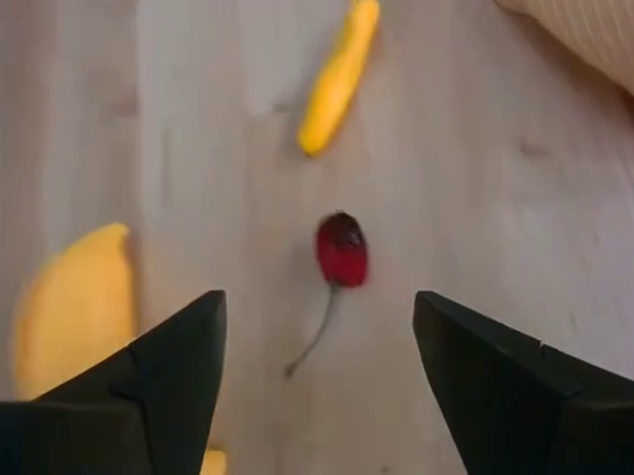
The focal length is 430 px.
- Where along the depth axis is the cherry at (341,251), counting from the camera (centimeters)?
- about 13.5 centimeters
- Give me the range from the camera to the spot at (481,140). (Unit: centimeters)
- about 15.5 centimeters
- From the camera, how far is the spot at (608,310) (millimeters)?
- about 136 millimeters
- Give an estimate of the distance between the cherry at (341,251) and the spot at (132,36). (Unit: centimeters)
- about 14.2 centimeters
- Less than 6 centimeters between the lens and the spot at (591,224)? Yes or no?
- no
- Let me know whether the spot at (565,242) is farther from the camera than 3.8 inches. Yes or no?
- yes
